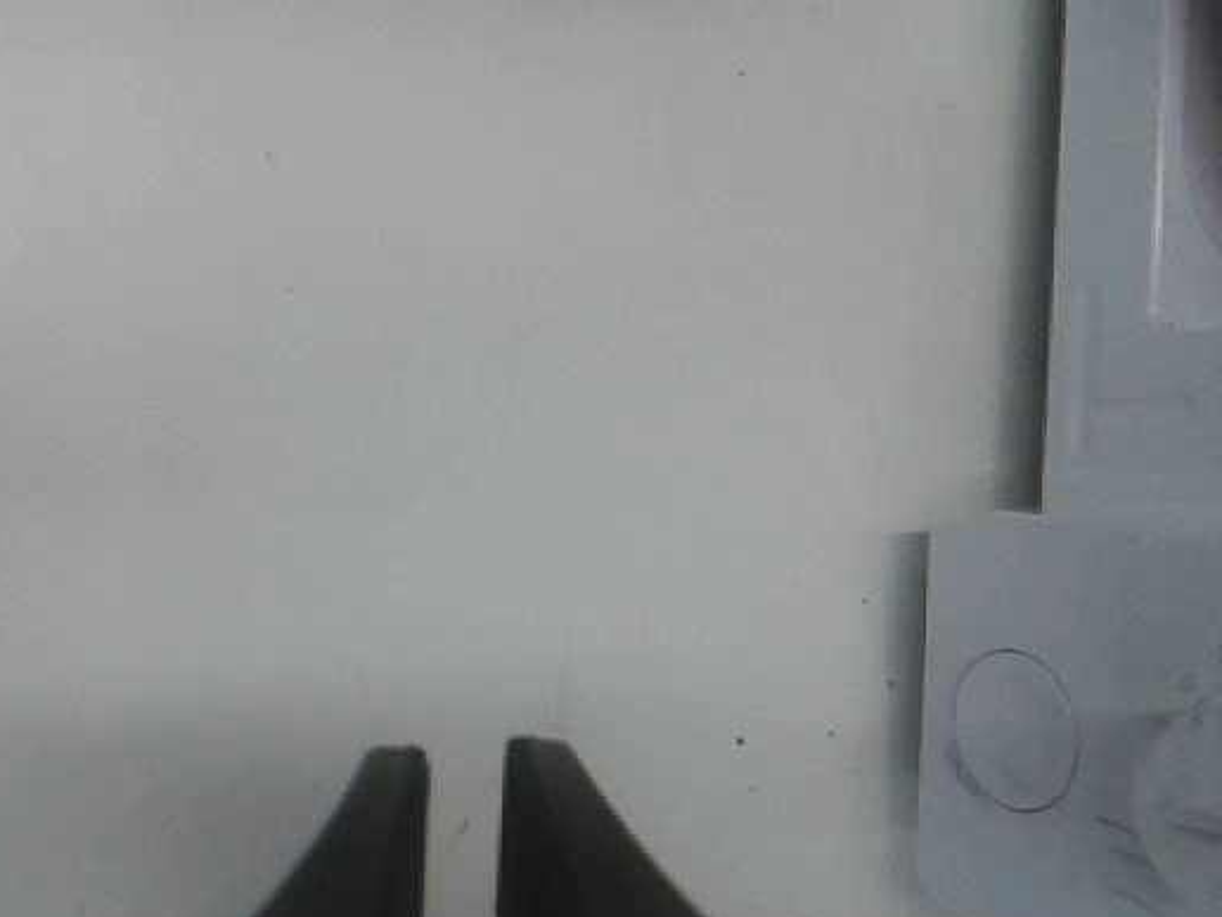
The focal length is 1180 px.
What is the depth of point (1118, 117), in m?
0.273
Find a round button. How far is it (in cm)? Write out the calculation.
Position in the image: (1014, 712)
Edges: (1014, 652), (1014, 809)
Size in pixels = 809 - 652 = 157 px
True size ~ 3.5 cm
Distance from the camera = focal length * true size / size in pixels = 1180 * 3.5 / 157 = 26.3 cm
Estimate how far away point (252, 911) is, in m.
0.260
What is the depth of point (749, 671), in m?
0.300
